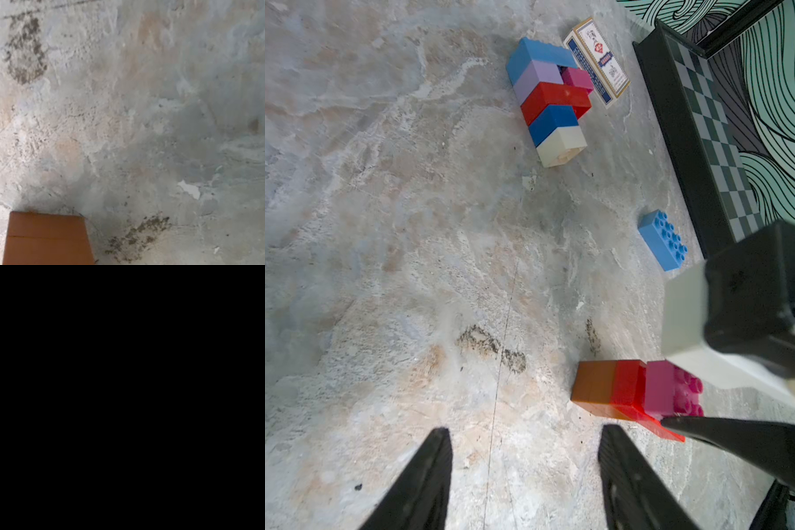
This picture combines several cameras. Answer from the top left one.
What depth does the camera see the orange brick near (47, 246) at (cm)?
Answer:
~12.5 centimetres.
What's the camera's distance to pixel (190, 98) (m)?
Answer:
~0.151 metres.
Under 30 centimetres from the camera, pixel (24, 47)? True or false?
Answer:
True.
